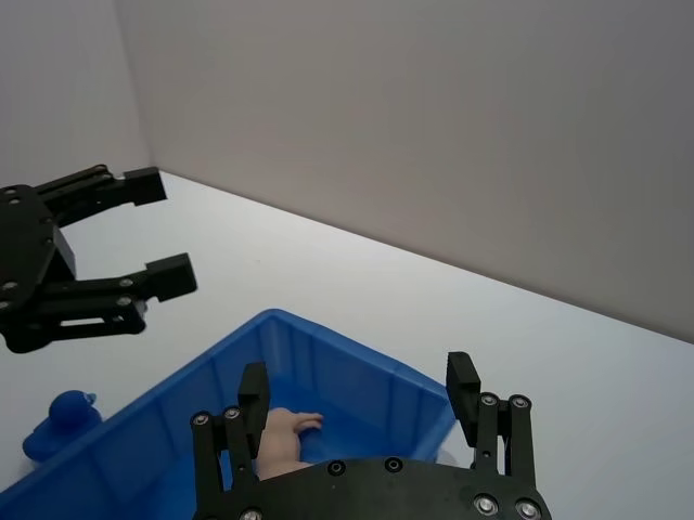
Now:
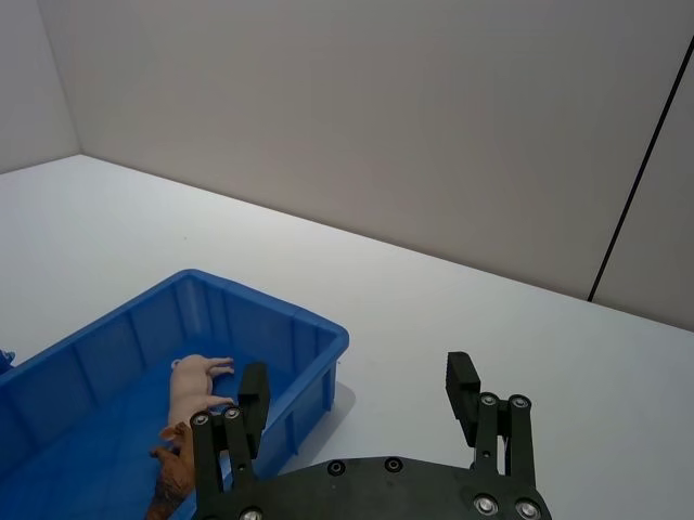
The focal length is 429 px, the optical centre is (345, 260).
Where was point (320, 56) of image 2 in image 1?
[408, 72]
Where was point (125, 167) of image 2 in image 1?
[196, 184]
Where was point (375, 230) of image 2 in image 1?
[461, 258]
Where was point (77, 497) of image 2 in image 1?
out of view
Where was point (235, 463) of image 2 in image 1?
on the gripper
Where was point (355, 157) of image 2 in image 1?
[442, 180]
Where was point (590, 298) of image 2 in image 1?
out of view
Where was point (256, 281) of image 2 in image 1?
[335, 315]
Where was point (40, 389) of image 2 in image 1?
[124, 448]
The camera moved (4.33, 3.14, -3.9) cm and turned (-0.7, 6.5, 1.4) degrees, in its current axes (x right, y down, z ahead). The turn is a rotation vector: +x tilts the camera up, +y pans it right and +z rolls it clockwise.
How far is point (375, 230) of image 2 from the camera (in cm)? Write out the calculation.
Match in image 1: (461, 258)
Lens distortion: small
Corrected for the turn = (461, 258) rotated by (0.7, -6.5, -1.4) degrees = (410, 251)
Parallax in x = 410 - 375 = 35 px
Pixels from centre = 410 - 345 = 65 px
Depth = (focal length * move right - pixels from centre * move ahead) / parallax = (429 * 4.33 - 65 * (-3.9)) / 35 = (1857.57 - (-253.5)) / 35 = 2111.07 / 35 = 60.3 cm
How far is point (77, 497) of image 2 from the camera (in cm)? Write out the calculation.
Match in image 1: out of view, so can't triangulate
Estimated depth ≈ 28.1 cm
